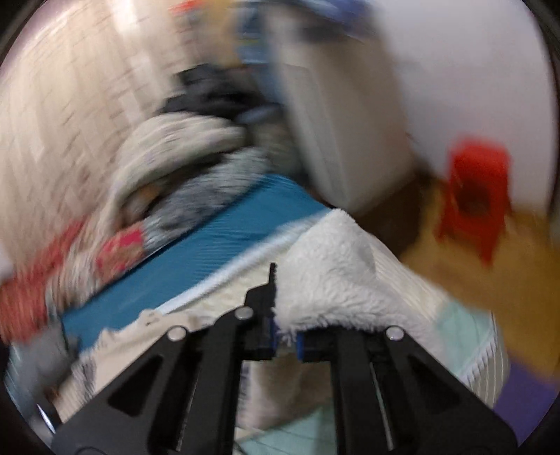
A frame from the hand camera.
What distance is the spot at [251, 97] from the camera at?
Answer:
73.6 centimetres
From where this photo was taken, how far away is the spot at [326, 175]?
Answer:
69.5 centimetres
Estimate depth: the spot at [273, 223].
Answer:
55.0 centimetres
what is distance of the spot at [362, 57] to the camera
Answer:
47.6 centimetres
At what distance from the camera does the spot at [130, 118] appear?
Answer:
91.4 centimetres
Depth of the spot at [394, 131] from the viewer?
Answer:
64.3 centimetres
